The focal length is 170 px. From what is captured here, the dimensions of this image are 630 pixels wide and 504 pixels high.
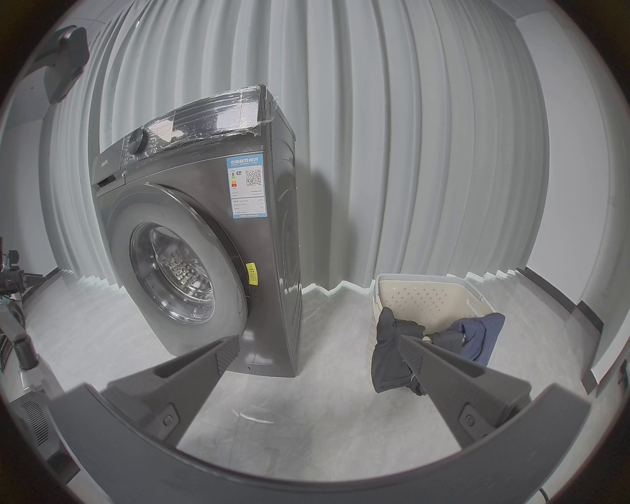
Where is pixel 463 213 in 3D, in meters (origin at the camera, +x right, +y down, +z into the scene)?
(0.889, -0.230, 0.814)

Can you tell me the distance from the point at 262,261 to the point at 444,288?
2.084ft

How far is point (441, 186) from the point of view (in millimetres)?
766

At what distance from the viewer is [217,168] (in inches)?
10.12

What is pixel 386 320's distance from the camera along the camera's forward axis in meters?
0.371

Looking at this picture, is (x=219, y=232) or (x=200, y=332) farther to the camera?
(x=200, y=332)

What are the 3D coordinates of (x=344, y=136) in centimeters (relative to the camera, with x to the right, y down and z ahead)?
(13.8, -54.4, 71.0)

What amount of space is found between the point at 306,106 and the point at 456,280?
99.4 cm

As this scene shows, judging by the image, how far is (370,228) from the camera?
2.877ft

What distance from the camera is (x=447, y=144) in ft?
2.219

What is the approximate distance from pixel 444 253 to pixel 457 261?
0.211m

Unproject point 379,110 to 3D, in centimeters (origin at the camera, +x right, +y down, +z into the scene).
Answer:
(29.6, -65.7, 62.3)

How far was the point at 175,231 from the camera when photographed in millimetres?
276

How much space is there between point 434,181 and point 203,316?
1.166 m

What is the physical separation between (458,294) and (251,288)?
70.0cm

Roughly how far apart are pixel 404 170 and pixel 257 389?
3.787 feet

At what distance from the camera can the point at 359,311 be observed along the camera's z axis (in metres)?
0.876

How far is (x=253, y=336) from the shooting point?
43.1 centimetres

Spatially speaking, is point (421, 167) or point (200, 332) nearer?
point (200, 332)

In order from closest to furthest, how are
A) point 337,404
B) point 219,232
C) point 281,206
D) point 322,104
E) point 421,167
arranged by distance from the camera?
point 219,232 < point 281,206 < point 337,404 < point 322,104 < point 421,167

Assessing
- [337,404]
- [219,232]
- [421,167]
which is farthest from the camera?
[421,167]

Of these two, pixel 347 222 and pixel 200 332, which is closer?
pixel 200 332

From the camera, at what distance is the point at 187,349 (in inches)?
19.57
